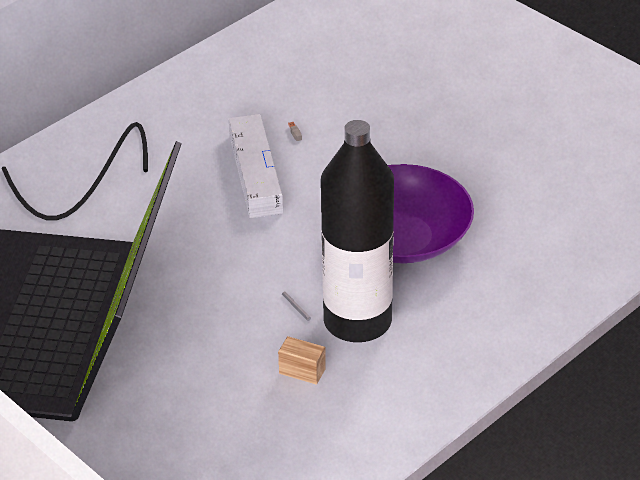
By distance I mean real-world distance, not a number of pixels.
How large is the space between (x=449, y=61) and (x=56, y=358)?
820 millimetres

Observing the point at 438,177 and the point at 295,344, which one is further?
the point at 438,177

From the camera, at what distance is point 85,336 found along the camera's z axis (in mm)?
2191

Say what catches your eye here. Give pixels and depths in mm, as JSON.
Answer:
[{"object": "laptop", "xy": [64, 310], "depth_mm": 2227}, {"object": "bottle", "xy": [357, 239], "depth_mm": 2076}]

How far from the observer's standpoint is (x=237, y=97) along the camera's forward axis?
2576mm

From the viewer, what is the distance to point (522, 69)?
2.616 metres

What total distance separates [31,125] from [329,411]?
836mm

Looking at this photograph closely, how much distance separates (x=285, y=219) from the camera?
237.1 centimetres

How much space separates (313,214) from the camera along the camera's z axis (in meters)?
2.377

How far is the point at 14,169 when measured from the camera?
96.83 inches

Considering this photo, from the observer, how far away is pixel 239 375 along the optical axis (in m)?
2.155

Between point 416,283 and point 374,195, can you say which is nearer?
point 374,195

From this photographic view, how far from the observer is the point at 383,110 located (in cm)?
254.7

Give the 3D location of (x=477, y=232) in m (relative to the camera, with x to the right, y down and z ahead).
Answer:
(0.213, -0.010, 2.345)

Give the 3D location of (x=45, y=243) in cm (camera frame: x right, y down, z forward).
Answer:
(-36.8, 0.5, 232.4)

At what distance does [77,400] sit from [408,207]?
557 millimetres

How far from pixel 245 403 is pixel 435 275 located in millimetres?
331
